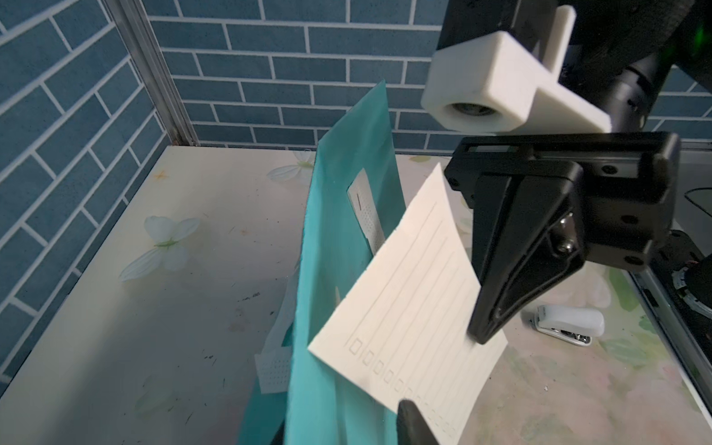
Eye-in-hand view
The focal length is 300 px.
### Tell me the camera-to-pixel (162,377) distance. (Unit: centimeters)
It's roughly 30.7 centimeters from the lens.

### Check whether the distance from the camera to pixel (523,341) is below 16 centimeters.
No

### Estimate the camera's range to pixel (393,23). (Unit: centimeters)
Estimated at 45.5 centimeters.

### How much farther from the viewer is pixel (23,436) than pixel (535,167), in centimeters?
Just about 12.2 centimeters.

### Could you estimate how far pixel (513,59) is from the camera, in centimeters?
That's 10.5 centimeters.

